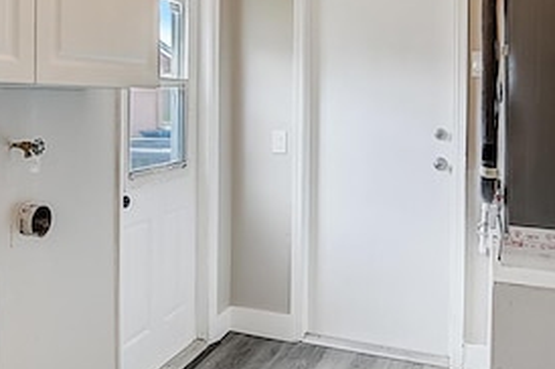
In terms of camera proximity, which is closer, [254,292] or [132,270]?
[132,270]

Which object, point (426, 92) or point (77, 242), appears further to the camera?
point (426, 92)

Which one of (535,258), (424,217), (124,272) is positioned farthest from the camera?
(424,217)

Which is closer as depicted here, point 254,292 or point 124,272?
point 124,272

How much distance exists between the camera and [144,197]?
278cm

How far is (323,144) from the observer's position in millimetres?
3318

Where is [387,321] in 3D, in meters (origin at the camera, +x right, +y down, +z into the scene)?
(0.57, 0.69, 3.33)

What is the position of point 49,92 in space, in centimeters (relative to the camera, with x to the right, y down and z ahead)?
(-76, -31, 194)

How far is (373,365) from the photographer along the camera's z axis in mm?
3195

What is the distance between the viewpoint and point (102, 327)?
235 centimetres

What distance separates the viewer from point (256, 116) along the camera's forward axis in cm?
331

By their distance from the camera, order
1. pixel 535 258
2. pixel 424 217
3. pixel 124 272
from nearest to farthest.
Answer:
pixel 535 258
pixel 124 272
pixel 424 217

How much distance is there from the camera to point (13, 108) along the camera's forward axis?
1.81 metres

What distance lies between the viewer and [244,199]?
3.40 m

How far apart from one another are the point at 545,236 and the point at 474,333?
47.5 inches

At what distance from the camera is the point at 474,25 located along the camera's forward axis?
9.43 ft

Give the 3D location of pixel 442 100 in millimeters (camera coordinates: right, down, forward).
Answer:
(816, -431, 3029)

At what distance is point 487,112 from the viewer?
7.47ft

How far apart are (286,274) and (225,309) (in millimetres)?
403

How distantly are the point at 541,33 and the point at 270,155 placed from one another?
1.67 m

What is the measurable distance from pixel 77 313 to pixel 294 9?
6.14 ft

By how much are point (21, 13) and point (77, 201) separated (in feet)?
2.98

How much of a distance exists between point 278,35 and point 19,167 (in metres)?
1.75
